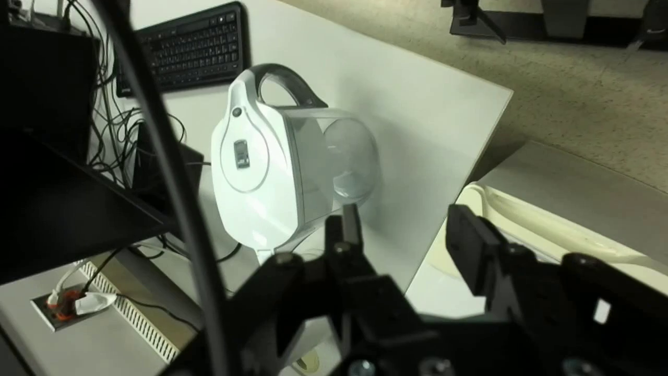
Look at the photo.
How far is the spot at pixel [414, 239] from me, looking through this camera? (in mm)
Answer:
645 mm
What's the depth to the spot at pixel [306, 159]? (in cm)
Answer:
49 cm
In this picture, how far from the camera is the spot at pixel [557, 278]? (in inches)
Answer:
5 in
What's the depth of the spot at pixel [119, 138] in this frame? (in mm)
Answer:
1230 mm
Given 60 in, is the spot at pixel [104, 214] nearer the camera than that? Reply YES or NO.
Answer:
YES
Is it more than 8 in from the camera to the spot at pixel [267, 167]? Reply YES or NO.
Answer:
YES
